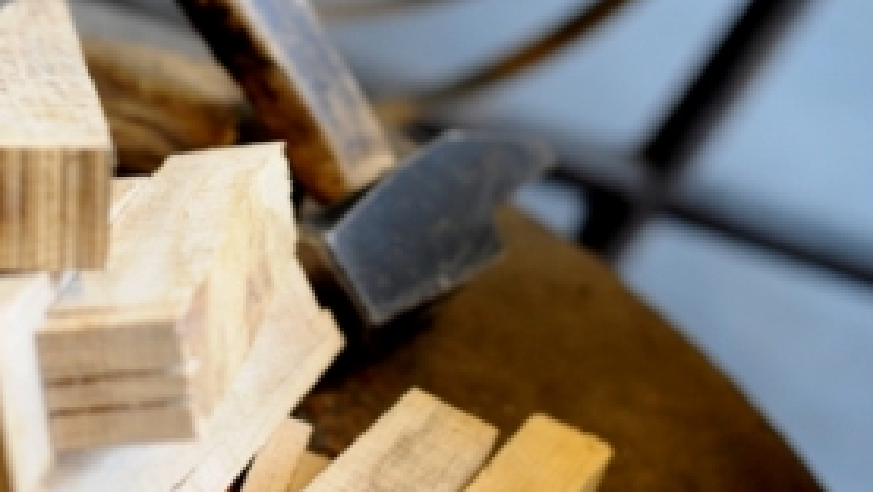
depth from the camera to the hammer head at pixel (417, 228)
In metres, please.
Roughly 0.71 m from the viewpoint.
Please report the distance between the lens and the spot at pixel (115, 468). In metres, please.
0.55 m from the camera.
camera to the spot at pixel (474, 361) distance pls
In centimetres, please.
Roughly 73 cm.
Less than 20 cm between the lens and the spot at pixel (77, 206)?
No.
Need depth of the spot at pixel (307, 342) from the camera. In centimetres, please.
Its depth is about 62 cm.
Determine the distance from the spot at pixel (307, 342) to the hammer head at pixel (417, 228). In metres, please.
It's about 0.10 m.
